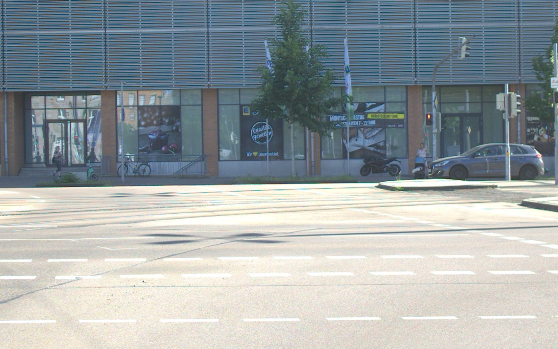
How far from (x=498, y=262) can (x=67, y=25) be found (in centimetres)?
5025

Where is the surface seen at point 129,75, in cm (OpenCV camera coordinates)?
(-778, -516, 6267)

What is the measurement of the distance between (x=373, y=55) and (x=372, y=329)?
5304 cm

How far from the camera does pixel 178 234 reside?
1895cm

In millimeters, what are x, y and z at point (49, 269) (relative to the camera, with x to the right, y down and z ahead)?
(-2659, 1090, 13929)

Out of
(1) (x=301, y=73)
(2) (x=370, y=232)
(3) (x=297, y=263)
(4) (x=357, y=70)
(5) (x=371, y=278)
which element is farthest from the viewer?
(4) (x=357, y=70)

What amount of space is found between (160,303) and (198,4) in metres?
52.5

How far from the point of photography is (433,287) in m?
12.5

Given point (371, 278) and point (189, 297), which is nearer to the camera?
point (189, 297)

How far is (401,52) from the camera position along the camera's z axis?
2451 inches

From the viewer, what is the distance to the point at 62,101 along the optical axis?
65.5 metres

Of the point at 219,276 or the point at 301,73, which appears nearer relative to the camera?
the point at 219,276

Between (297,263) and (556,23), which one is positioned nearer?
(297,263)

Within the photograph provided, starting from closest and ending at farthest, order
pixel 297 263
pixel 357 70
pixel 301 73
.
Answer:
pixel 297 263 → pixel 301 73 → pixel 357 70

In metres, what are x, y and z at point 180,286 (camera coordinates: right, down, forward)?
(-1.02, 1.16, 12.50)

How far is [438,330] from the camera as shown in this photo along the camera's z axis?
993 cm

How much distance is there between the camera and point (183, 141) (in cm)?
6324

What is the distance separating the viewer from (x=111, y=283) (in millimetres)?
12752

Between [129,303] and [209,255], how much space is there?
4170 mm

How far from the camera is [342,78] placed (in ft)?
176

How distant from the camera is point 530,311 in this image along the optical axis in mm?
11045

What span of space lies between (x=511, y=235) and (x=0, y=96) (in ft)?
160

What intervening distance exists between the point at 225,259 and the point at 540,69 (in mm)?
49519
